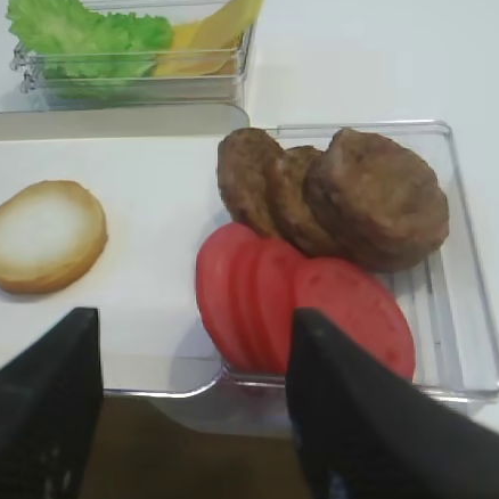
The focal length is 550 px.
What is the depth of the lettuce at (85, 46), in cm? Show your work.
True span ≈ 12.2 cm
Edge pixels: (11, 23), (153, 68)
Span in pixels = √((153 - 11)² + (68 - 23)²) = 149 px
Depth = focal length · true span / span in pixels = 550 · 12.2 / 149 = 45.0 cm
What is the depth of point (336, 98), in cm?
48.0
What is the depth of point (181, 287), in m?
0.373
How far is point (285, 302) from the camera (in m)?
0.292
